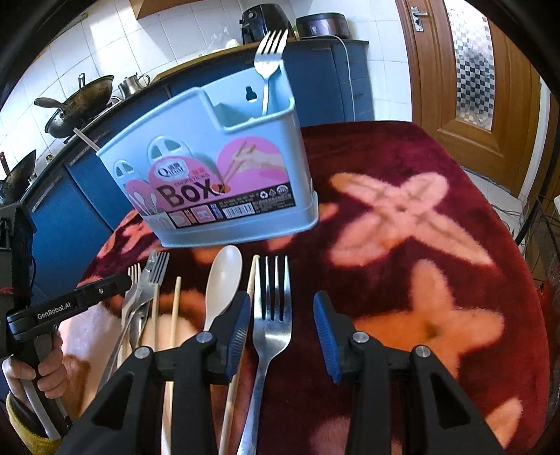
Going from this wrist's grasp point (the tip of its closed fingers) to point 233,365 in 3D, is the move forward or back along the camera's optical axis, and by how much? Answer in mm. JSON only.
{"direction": "back", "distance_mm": 58}

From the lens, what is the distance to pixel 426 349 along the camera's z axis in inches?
2.46

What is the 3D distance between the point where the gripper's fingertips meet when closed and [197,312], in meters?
0.07

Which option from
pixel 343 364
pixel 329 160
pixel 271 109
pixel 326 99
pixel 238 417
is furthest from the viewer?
pixel 326 99

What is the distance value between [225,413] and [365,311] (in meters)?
0.11

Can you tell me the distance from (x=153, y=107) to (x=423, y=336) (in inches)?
29.16

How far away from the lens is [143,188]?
0.535ft

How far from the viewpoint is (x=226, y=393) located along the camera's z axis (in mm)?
105

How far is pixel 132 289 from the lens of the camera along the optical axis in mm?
185

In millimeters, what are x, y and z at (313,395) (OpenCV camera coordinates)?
(18, 83, 95)

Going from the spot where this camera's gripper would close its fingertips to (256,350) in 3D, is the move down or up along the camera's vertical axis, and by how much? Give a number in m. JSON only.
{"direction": "down", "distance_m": 0.030}

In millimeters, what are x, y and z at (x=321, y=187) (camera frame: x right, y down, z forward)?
(44, -61, 226)

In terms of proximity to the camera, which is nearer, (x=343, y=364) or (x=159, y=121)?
(x=343, y=364)

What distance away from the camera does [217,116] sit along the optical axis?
11.9 cm

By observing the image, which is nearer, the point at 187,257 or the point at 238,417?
the point at 238,417

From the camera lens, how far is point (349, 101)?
1.00m

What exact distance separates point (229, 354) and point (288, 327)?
0.202 ft

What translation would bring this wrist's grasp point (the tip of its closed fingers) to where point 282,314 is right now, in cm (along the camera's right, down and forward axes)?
(0.0, 0.9, 0.4)

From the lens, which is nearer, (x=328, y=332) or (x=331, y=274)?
(x=328, y=332)

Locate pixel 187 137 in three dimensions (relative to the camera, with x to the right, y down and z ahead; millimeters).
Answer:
(-65, -74, 127)

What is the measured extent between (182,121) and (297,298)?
145 mm

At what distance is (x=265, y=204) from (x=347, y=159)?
147 mm

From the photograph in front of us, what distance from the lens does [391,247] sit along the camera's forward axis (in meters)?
0.15

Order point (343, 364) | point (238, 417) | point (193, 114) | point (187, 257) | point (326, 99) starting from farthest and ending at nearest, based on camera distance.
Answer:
point (326, 99), point (187, 257), point (193, 114), point (238, 417), point (343, 364)

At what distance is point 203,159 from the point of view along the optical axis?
0.460 feet

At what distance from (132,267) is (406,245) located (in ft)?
0.90

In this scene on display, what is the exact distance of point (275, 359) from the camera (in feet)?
0.38
